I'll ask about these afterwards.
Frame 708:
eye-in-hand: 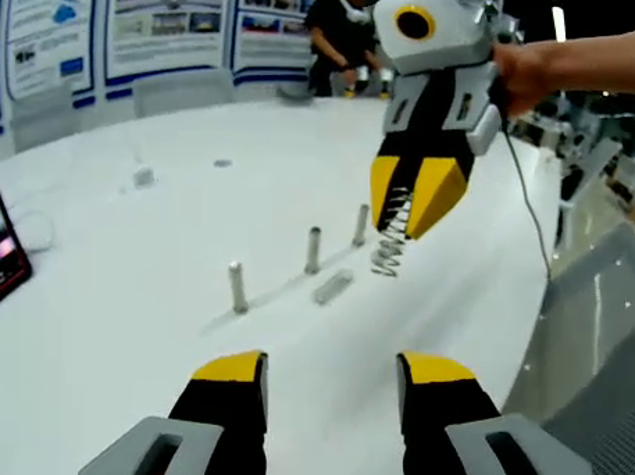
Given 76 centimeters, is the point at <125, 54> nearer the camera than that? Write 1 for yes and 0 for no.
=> 0
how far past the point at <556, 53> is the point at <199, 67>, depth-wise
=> 167.7 centimeters
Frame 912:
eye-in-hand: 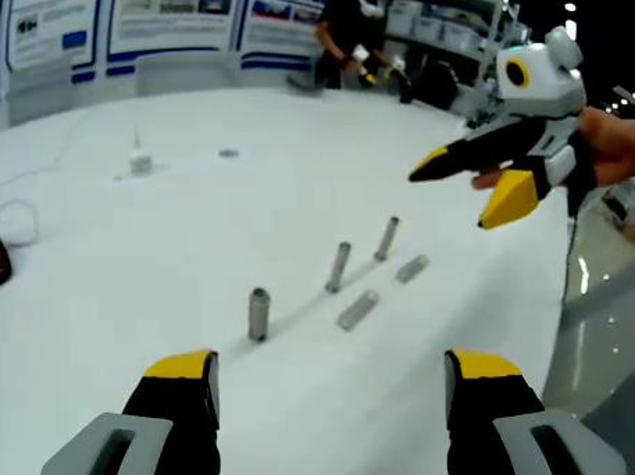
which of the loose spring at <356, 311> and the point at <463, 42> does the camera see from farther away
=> the point at <463, 42>
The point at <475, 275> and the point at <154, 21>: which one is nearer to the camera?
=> the point at <475, 275>
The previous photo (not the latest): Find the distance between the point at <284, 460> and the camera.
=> 16.6 centimeters
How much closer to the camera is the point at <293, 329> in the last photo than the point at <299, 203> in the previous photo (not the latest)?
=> 21.1 centimeters
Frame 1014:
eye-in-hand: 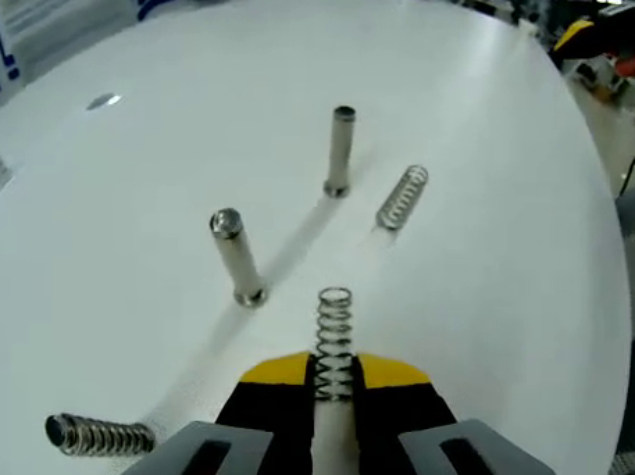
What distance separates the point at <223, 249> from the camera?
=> 10.1 centimeters
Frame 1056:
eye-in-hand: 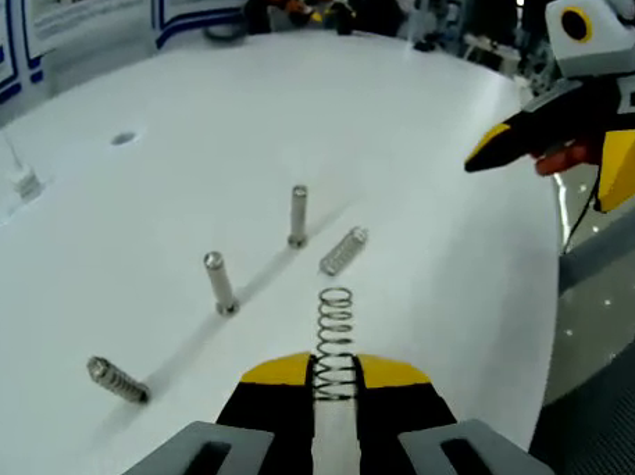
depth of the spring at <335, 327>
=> 20.4 centimeters
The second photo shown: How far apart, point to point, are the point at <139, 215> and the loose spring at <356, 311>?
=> 28.5 centimeters
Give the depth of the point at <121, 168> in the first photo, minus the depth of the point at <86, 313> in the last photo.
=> 32.9 centimeters
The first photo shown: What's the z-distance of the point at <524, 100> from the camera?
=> 19.1 centimeters
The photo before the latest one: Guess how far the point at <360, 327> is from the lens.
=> 13.4 centimeters
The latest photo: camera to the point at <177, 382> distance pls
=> 16.4 centimeters
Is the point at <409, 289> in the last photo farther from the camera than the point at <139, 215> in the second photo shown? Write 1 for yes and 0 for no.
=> 0
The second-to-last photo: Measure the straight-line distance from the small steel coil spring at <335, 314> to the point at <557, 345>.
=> 13.4 centimeters
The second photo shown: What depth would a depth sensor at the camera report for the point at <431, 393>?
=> 21.5 centimeters
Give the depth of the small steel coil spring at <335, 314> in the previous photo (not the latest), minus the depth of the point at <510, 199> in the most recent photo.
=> -20.3 centimeters
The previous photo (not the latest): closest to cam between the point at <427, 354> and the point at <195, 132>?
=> the point at <427, 354>
